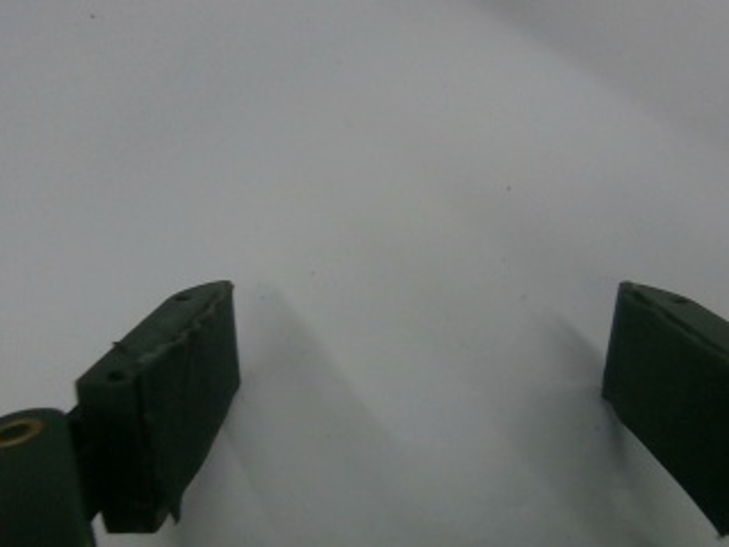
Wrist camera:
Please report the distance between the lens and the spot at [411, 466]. about 0.103 m
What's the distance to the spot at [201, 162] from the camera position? about 0.137 m
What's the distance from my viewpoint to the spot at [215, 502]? about 0.100 m
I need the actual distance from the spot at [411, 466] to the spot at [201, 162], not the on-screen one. about 0.096 m
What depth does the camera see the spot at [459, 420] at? about 0.106 m
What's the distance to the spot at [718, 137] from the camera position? about 0.135 m
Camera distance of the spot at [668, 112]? about 0.140 m
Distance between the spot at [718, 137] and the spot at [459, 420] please about 0.109 m
